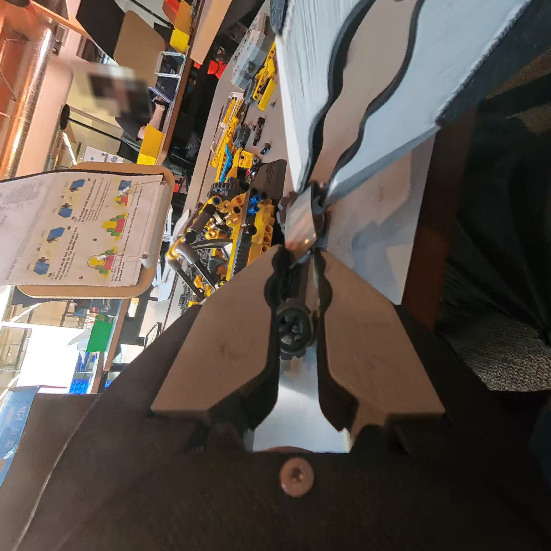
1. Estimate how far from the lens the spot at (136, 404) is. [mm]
68 millimetres
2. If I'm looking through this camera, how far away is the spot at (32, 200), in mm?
666 millimetres
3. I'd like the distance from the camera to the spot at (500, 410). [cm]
6.0 centimetres
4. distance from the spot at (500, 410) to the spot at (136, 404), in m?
0.082 metres
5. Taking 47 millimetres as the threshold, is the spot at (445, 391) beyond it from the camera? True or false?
True
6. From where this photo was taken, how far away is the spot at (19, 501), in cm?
30.3 centimetres
